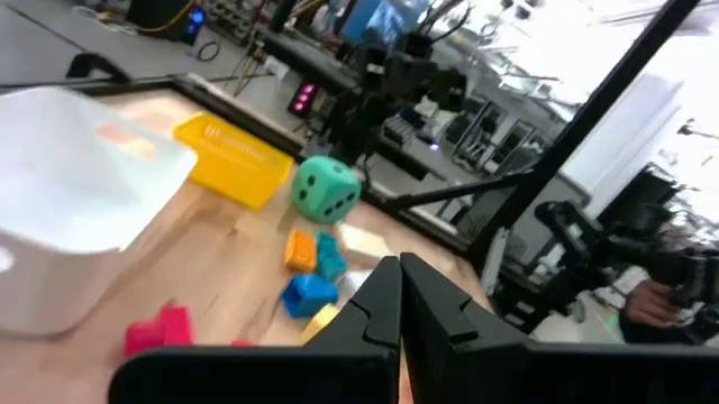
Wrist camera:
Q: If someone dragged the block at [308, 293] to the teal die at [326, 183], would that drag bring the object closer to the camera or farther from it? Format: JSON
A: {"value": "farther"}
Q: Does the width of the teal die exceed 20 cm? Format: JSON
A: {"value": false}
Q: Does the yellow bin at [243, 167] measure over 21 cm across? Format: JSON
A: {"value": false}
